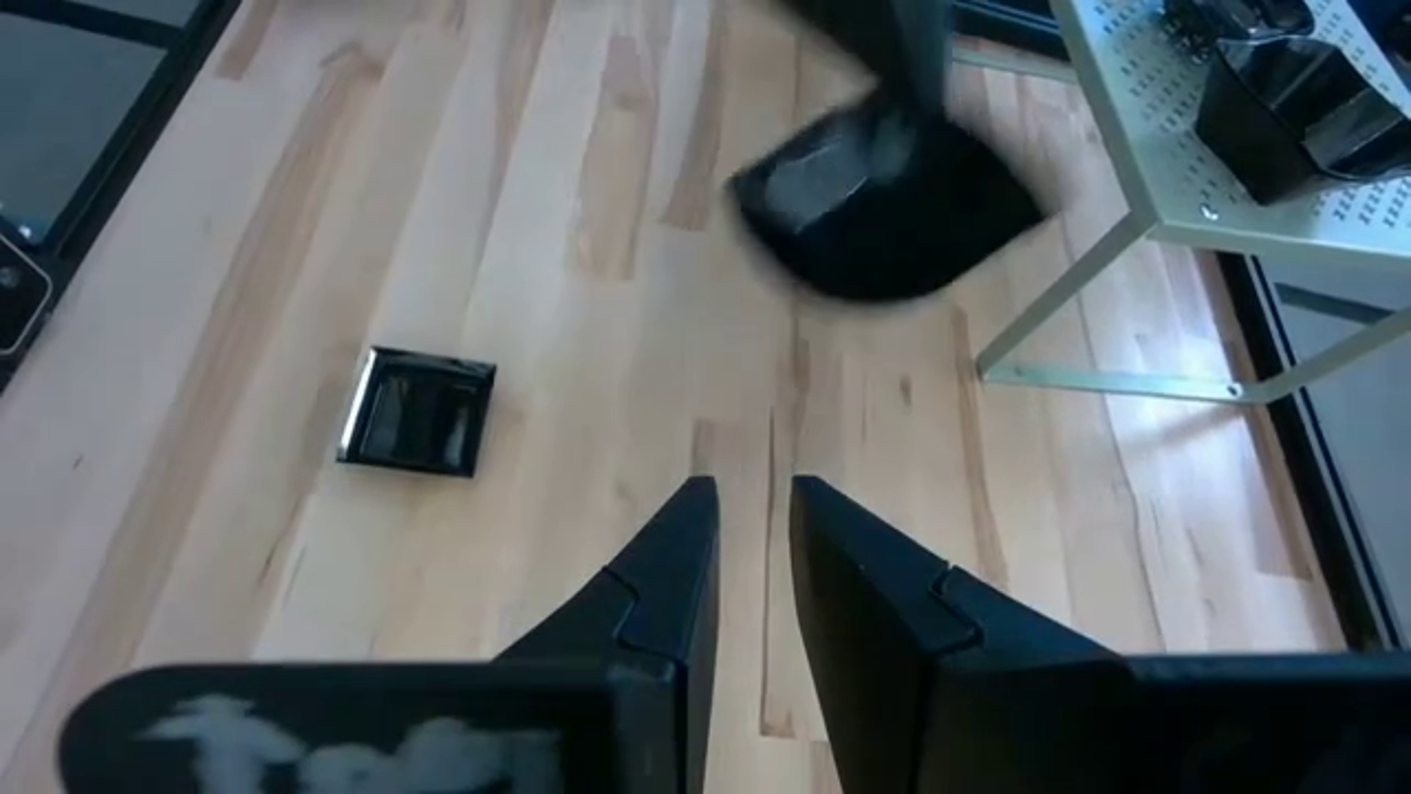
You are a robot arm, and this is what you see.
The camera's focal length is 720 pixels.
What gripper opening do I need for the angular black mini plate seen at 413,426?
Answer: 6.1 cm
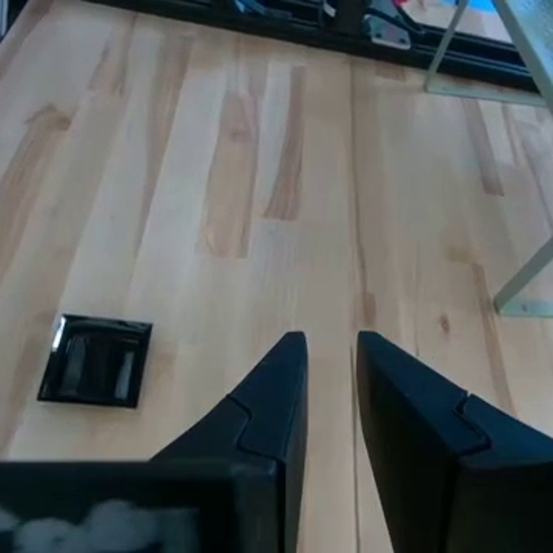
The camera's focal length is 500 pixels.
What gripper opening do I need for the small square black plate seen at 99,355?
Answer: 6.1 cm
